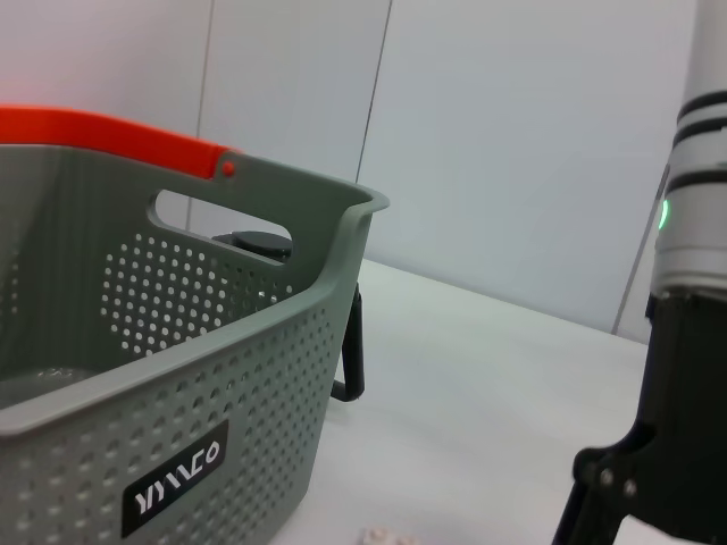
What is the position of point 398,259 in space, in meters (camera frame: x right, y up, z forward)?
(0.060, 0.026, 0.986)

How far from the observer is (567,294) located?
35.68 inches

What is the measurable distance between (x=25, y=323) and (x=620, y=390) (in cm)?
54.1

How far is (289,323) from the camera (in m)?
0.307

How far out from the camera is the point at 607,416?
62.8 cm

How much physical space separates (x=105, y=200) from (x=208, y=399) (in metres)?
0.263

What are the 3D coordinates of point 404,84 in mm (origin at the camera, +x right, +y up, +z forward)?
(65, 258, 924)

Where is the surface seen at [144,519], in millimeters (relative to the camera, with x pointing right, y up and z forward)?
(-75, -86, 247)

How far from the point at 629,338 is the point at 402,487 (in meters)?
0.535

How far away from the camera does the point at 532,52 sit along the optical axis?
0.855m

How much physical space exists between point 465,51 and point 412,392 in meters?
0.490

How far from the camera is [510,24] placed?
0.857 meters

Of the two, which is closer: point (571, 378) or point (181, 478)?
point (181, 478)

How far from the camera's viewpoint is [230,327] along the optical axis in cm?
26.0

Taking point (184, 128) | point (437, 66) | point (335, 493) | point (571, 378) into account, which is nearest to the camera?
point (335, 493)

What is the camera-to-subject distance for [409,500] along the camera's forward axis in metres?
0.449

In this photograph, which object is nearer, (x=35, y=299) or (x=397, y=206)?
(x=35, y=299)

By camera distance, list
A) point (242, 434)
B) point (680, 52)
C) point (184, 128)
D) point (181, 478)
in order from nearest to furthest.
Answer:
point (181, 478), point (242, 434), point (184, 128), point (680, 52)

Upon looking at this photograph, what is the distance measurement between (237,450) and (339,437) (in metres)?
0.216

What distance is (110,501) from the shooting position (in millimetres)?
228

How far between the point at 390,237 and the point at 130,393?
785 millimetres

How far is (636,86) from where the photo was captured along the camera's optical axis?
0.819 meters

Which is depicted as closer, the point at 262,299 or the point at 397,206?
the point at 262,299
